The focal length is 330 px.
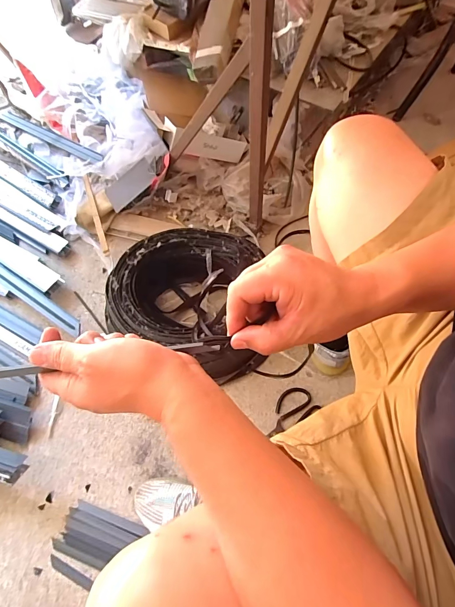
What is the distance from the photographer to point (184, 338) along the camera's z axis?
737mm

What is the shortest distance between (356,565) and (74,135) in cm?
129.9

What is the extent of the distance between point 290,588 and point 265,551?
0.024 m

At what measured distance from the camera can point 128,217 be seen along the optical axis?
3.431 ft

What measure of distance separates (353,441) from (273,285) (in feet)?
0.769

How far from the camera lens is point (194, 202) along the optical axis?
1052 mm

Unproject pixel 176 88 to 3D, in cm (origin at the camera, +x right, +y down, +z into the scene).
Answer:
(-18.3, -77.4, 119.6)

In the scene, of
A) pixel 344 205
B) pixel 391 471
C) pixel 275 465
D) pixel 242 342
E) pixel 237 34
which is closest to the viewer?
pixel 275 465

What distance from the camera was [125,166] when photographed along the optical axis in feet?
3.388

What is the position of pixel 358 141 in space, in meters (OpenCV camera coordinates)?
(0.181, -0.223, 0.458)

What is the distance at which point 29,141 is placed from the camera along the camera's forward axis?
1228 mm

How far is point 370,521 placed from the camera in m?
0.302

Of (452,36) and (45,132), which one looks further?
(45,132)

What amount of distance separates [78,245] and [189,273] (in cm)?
37.8

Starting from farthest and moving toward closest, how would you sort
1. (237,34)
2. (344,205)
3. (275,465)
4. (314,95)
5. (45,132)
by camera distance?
(45,132) → (237,34) → (314,95) → (344,205) → (275,465)

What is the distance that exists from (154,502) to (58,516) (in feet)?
0.738

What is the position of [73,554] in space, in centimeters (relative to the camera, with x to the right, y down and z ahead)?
(-32.1, 52.3, 69.4)

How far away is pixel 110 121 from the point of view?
1128 mm

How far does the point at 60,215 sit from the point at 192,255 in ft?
1.621

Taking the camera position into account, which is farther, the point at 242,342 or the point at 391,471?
the point at 391,471

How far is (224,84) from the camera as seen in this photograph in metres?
0.671

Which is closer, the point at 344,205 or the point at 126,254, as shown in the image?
the point at 344,205

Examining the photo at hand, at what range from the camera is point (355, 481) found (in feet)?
1.084
